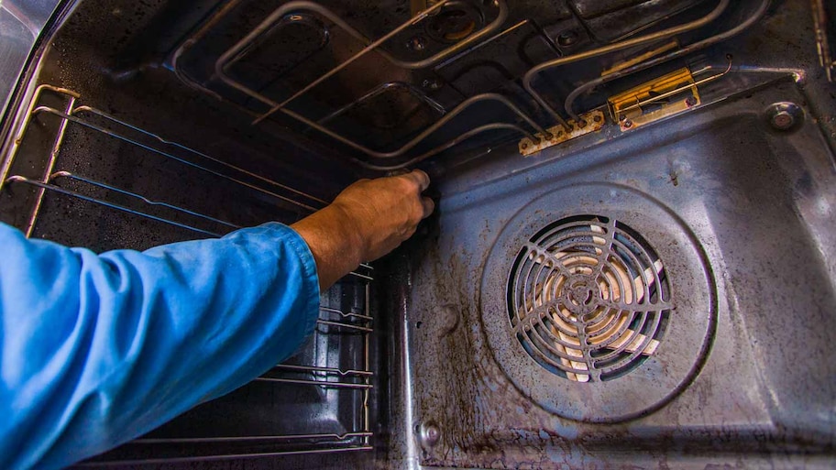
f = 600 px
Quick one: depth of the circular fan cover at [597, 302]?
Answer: 497 mm
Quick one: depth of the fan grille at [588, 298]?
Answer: 503 mm
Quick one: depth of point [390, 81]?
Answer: 536 mm
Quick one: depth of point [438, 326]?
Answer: 615 mm
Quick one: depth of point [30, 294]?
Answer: 312 mm
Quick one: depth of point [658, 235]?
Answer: 485 mm
